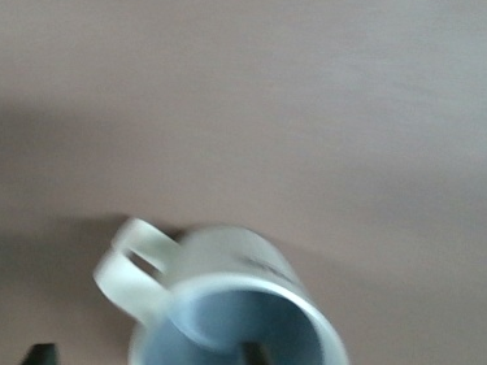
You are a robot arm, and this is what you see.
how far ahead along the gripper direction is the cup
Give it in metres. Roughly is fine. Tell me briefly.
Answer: Around 0.10m forward.
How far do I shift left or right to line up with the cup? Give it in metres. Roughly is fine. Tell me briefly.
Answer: Estimate: 0.02m right.
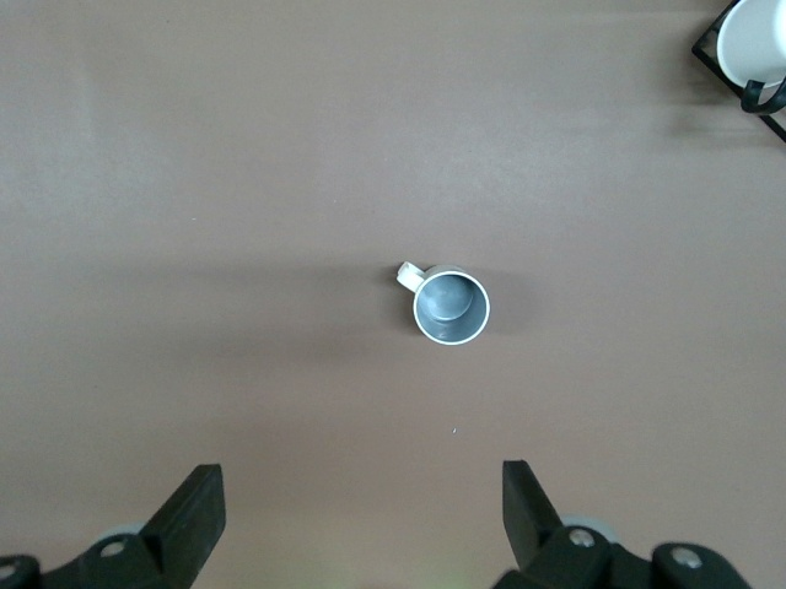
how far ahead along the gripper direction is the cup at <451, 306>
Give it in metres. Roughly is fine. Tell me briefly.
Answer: Around 0.44m forward.
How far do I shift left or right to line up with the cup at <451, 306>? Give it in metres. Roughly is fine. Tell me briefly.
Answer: Estimate: 0.08m right.
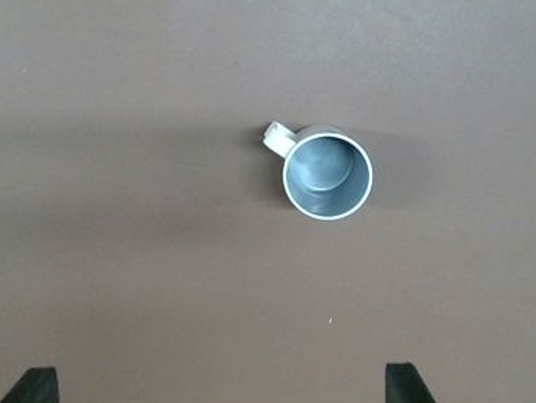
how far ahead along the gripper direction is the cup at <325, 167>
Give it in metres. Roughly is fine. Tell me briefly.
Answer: Around 0.44m forward.
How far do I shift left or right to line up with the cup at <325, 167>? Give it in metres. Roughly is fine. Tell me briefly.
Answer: Estimate: 0.08m right.
